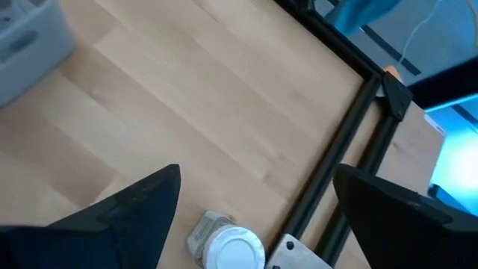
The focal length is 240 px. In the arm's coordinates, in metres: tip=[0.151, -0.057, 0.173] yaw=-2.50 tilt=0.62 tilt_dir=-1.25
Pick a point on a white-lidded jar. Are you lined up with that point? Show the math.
White-lidded jar: at (228, 249)
Going straight down, the gripper lands at: (212, 184)
Offset right in the image: about 0.001 m
Offset up in the image: about -0.049 m
Image right, in the arm's axes = (cos(yaw), sin(yaw)) = (cos(-2.50), sin(-2.50)) = (-0.801, -0.598)
Image up, in the arm's axes = (-sin(yaw), cos(yaw)) = (0.598, -0.801)
Move = offset right * image right + offset up * image up = 0.001 * (-0.801, -0.598) + (-0.049) * (0.598, -0.801) = (-0.030, 0.039) m
Goal = tip + move = (0.151, -0.057) + (-0.030, 0.039) = (0.121, -0.018) m
Distance to move = sqrt((-0.030)^2 + 0.039^2) = 0.049 m
Lined up (within 0.02 m)? 0.049 >= 0.02, so no
